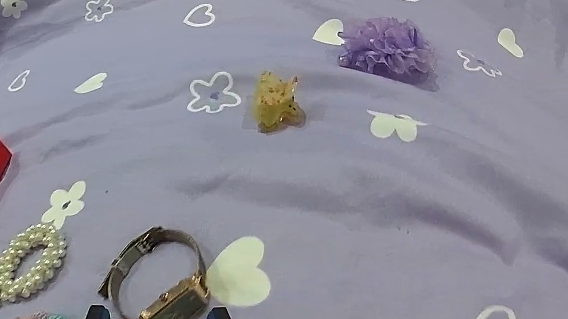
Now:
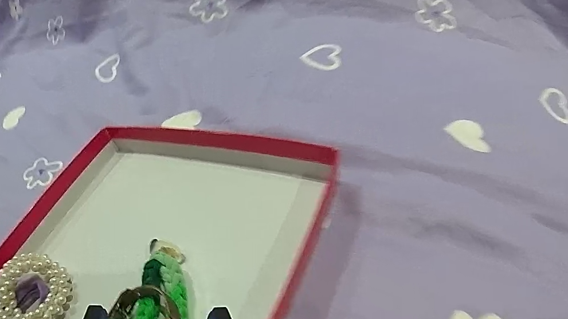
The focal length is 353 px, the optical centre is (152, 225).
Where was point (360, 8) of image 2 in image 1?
[48, 34]
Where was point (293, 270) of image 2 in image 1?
out of view
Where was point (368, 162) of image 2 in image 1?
[26, 136]
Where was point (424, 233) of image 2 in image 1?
[45, 159]
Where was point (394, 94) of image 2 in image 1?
[52, 85]
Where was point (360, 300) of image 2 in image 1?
[5, 210]
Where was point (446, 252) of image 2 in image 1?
[55, 162]
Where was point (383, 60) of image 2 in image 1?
[53, 64]
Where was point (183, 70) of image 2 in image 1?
out of view
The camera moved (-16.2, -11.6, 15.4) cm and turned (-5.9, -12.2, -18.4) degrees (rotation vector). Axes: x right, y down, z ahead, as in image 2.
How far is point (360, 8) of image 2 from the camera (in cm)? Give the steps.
Same point in image 1: (48, 34)
Lens distortion: too large to triangulate
Depth by eye ~ 25.3 cm
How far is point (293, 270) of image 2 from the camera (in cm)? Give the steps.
Same point in image 1: out of view, so can't triangulate
Depth by eye ~ 15.9 cm
